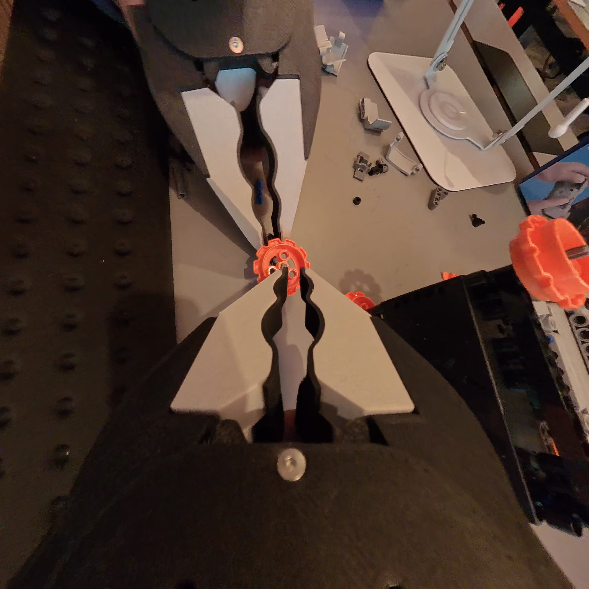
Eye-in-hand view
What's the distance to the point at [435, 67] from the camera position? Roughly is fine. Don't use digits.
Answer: Thirty-four centimetres.
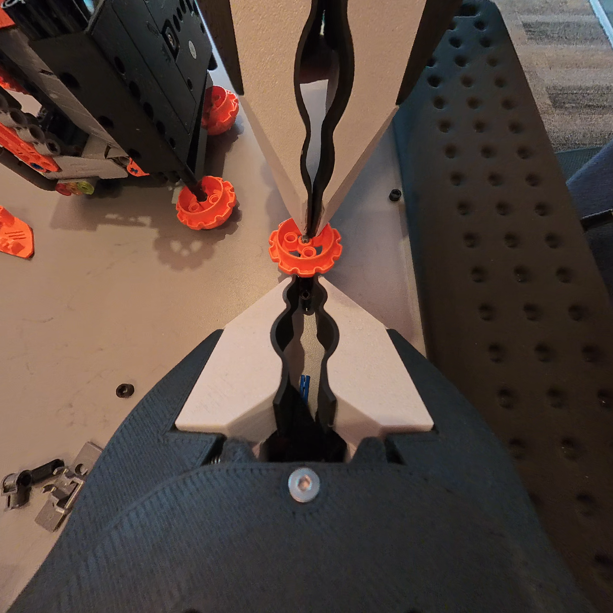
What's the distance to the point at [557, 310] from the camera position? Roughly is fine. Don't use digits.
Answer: Fourteen centimetres.
